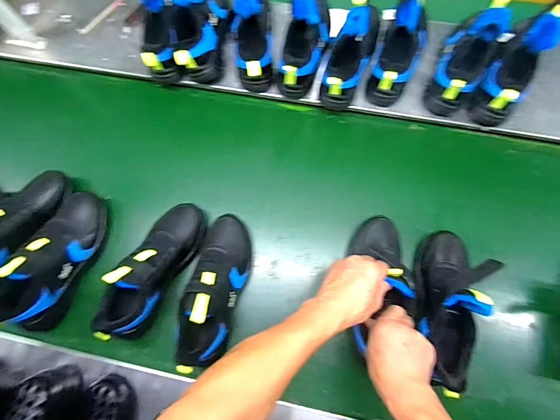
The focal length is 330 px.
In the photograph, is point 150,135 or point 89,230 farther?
point 150,135

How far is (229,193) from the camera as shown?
26.53 inches

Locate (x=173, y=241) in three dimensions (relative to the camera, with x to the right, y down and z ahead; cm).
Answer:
(-19.4, 5.7, 58.8)

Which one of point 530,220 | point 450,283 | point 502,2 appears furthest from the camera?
point 530,220

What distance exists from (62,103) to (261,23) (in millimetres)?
507

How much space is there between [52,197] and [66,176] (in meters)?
0.050

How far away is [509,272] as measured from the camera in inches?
25.54

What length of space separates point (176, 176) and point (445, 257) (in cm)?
55.1

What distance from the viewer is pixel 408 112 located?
2.335 feet

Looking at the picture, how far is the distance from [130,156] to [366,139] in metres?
0.508

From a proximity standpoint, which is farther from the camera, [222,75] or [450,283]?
[222,75]

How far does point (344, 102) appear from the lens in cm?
68.0

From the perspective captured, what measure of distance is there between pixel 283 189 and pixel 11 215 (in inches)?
20.16

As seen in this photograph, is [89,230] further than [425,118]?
No

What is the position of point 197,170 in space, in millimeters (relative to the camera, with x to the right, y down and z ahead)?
(-177, -83, 696)

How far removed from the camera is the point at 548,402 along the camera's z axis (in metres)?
0.569

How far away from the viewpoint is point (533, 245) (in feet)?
2.140

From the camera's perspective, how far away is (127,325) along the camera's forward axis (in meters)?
0.527

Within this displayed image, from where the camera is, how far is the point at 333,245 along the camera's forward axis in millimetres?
651

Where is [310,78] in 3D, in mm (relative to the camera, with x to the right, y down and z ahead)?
(62, -271, 684)

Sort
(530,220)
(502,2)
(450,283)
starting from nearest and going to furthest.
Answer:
(450,283)
(502,2)
(530,220)

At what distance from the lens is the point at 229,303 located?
56.6 centimetres

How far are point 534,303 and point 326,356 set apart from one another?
407 mm
